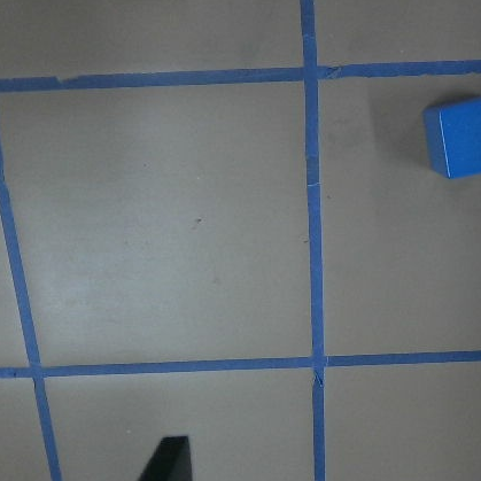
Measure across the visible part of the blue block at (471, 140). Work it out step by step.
Real size ≈ 4.9 cm
Endpoints: (465, 102), (477, 172)
Apparent size = √((477 − 465)² + (172 − 102)²) = 71 px
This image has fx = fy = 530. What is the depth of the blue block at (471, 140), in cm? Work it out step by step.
Depth = focal length × real size / apparent size = 530 × 4.9 / 71 = 36.6 cm
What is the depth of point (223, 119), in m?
0.410
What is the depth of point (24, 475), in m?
0.493
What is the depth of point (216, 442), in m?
0.487
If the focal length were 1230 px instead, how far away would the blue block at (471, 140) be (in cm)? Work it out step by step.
Depth = focal length × real size / apparent size = 1230 × 4.9 / 71 = 84.9 cm
